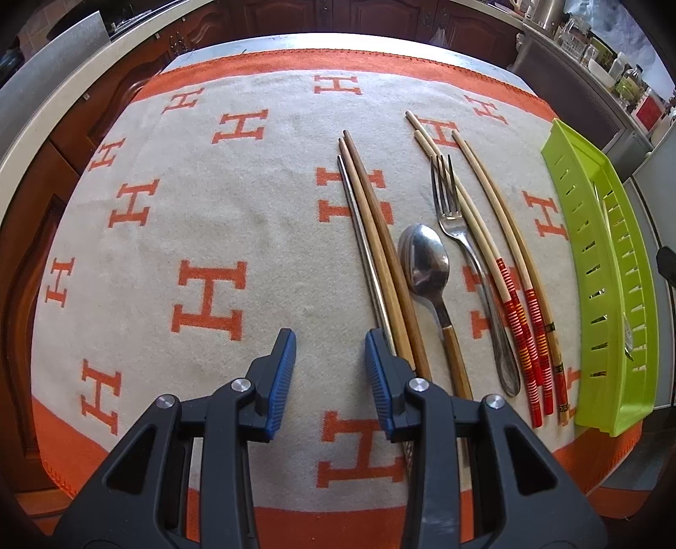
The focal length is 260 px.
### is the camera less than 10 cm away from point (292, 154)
No

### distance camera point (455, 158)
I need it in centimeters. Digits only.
18.2

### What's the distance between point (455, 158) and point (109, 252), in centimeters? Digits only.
28.4

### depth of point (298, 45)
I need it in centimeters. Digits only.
27.6

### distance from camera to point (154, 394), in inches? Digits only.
4.4

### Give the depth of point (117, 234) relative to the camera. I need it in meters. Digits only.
0.150

